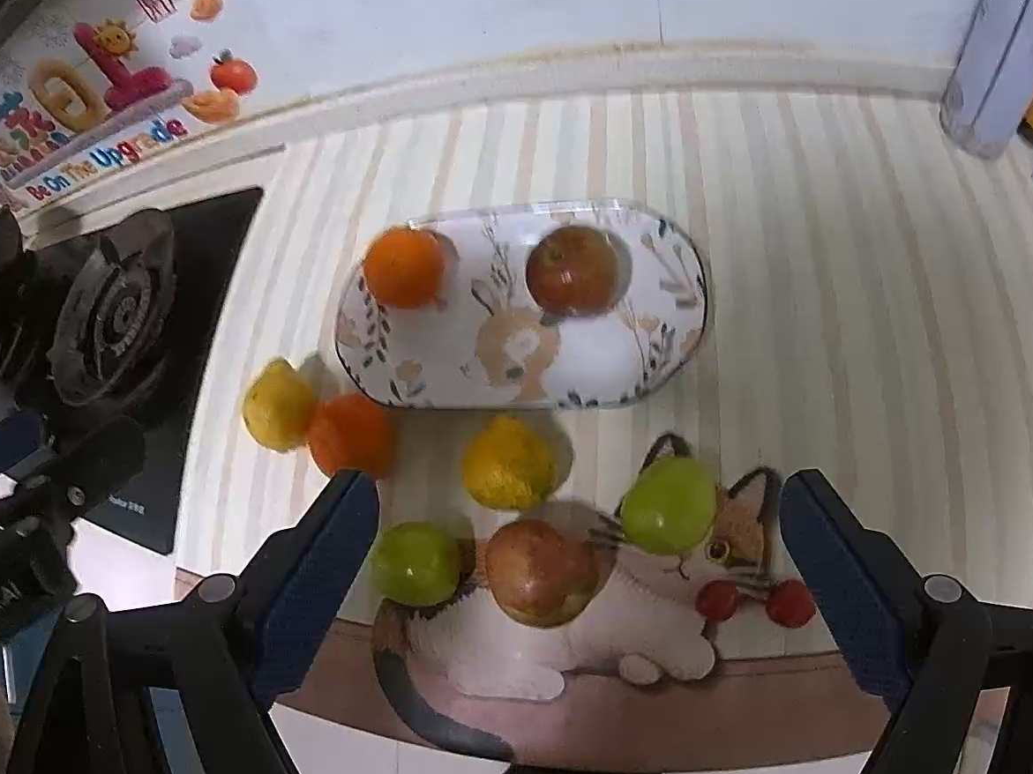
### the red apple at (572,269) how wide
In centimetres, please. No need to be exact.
Approx. 6 centimetres.

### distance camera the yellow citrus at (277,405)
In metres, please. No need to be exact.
Approx. 0.35 metres.

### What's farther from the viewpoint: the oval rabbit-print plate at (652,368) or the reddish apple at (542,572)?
The oval rabbit-print plate.

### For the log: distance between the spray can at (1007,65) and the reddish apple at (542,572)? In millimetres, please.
Approx. 515 millimetres.

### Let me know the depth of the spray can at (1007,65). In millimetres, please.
Approx. 308 millimetres.

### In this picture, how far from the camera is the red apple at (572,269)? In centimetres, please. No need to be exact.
Approx. 35 centimetres.

